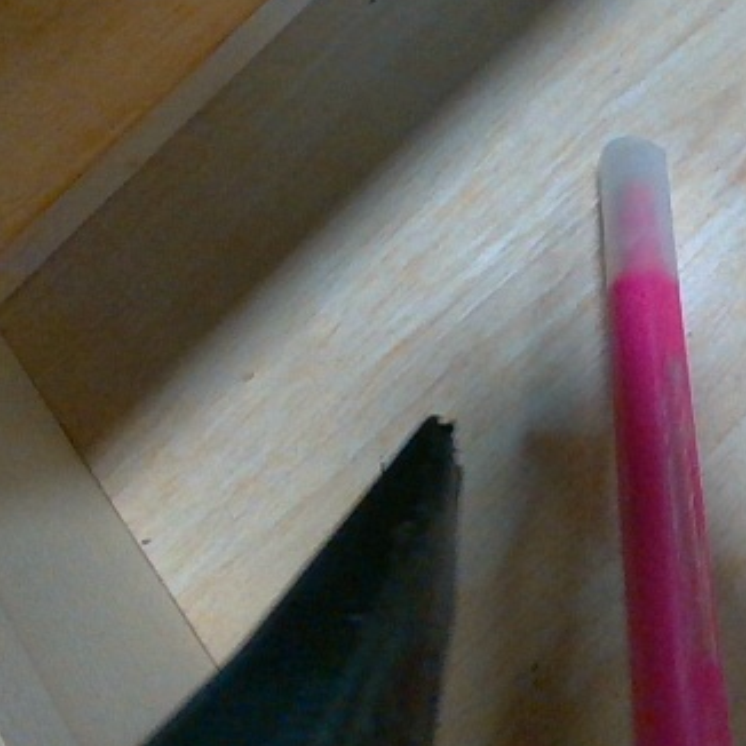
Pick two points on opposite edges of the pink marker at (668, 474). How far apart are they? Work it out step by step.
Physical span ≈ 1.5 cm
Opposite edges: (619, 478), (701, 472)
Apparent span = √((701 - 619)² + (478 - 472)²) = 82 px
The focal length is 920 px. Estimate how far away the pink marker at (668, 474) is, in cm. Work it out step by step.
Depth = focal length × physical span / apparent span = 920 × 1.5 / 82 = 16.8 cm
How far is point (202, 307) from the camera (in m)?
0.23
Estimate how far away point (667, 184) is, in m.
0.21
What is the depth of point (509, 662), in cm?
18.3
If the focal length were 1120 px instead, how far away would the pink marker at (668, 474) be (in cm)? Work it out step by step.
Depth = focal length × physical span / apparent span = 1120 × 1.5 / 82 = 20.5 cm
